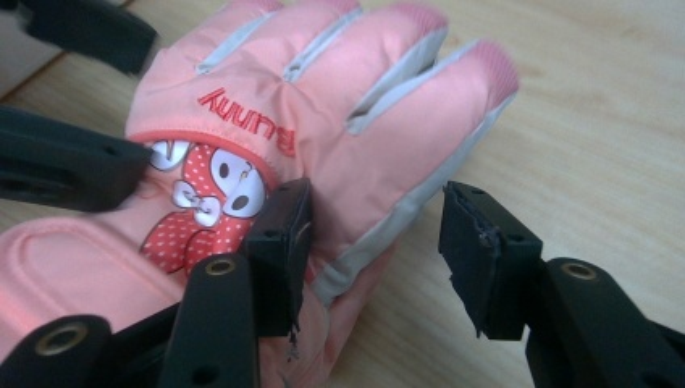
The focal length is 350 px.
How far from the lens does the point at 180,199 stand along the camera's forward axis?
0.327 ft

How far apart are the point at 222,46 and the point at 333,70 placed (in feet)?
0.111

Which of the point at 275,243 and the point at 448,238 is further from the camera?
the point at 448,238

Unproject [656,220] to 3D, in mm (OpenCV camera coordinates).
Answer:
(146, 12, 160)

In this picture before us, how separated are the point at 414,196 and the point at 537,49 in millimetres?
175

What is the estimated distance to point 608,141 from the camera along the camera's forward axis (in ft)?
0.586

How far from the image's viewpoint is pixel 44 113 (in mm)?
188

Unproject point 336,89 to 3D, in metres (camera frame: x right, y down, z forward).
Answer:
(-0.001, -0.026, 0.088)

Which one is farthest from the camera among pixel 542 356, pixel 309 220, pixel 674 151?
pixel 674 151

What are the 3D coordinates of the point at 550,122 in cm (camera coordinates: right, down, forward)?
(11.0, -3.8, 18.4)

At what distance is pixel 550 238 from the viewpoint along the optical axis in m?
0.158

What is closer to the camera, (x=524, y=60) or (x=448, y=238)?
(x=448, y=238)

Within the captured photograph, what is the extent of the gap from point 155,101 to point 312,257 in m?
0.058

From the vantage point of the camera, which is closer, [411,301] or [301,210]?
[301,210]

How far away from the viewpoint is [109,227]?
0.273ft

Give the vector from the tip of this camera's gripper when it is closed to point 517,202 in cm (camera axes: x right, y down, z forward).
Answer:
(7.4, -0.4, 5.3)

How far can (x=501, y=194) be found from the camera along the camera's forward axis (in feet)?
0.548

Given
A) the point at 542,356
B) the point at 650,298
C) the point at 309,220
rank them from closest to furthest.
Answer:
the point at 542,356 → the point at 309,220 → the point at 650,298

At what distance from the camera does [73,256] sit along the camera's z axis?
0.074 meters

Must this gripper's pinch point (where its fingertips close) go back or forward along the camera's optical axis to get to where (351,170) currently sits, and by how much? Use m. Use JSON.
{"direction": "back", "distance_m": 0.026}

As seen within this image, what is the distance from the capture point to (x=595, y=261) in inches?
6.04

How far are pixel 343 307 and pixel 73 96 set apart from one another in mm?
195

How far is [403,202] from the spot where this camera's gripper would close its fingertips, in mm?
26

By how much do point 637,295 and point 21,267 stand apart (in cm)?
20.8

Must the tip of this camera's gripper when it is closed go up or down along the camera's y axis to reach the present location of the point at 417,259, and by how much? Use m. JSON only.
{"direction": "down", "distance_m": 0.020}

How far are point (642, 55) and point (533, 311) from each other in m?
0.218

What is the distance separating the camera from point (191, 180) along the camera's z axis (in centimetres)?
9.9
